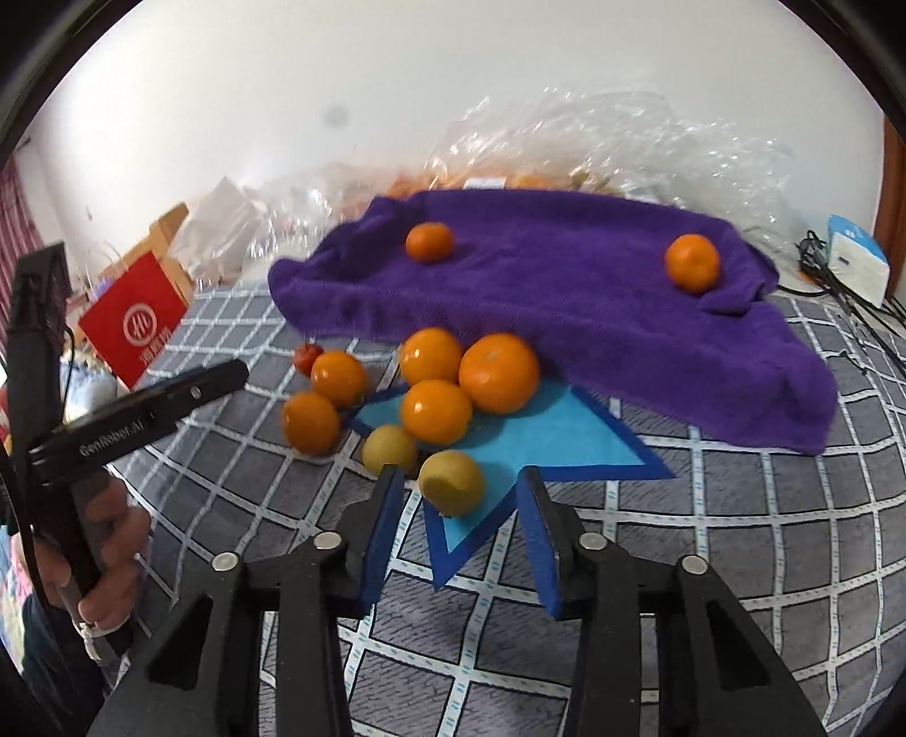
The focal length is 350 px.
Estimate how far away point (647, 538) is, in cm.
11.7
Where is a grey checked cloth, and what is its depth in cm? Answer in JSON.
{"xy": [457, 653], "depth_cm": 9.9}
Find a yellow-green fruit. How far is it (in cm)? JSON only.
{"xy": [451, 479], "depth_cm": 13.1}
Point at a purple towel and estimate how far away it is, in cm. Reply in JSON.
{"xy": [558, 270], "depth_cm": 24.7}
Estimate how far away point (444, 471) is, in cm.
13.3
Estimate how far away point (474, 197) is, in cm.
32.9
